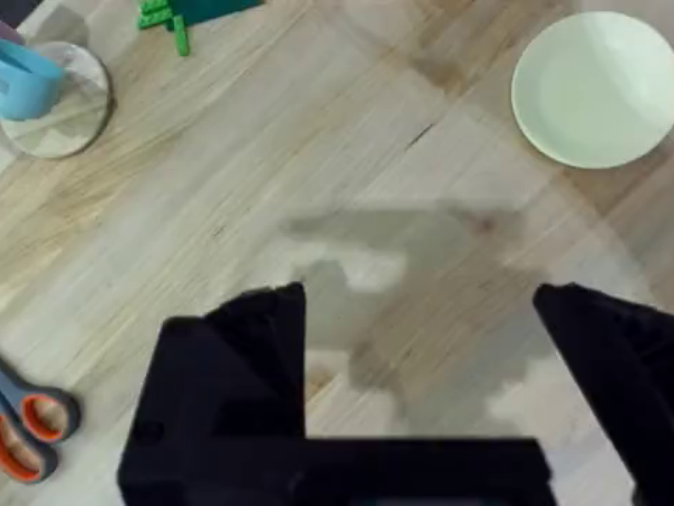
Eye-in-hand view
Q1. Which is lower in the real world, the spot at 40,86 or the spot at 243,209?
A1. It's the spot at 243,209.

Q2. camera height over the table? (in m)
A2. The camera is at 0.395m.

